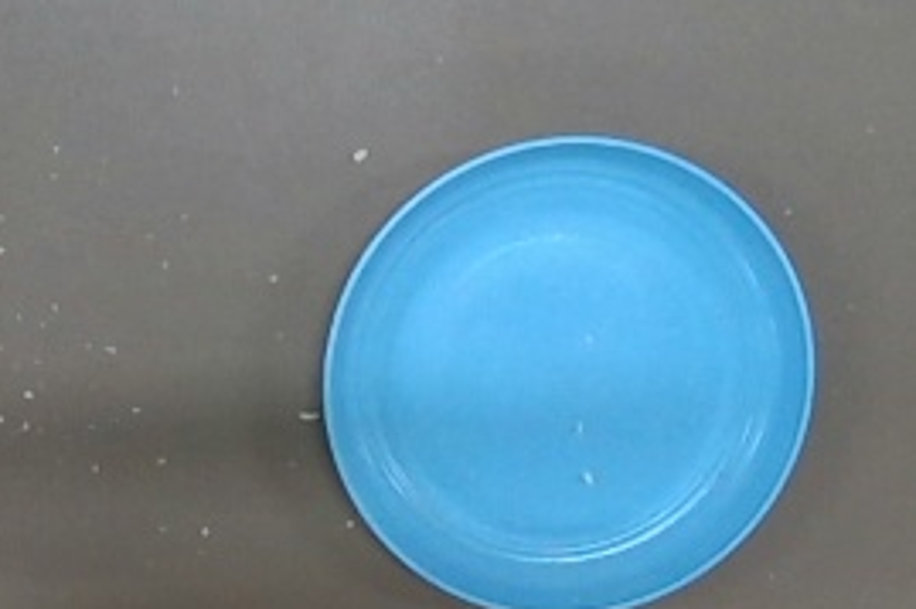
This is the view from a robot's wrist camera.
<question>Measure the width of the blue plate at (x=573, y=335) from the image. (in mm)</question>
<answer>198mm.</answer>
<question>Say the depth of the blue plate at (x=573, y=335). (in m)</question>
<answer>0.55m.</answer>
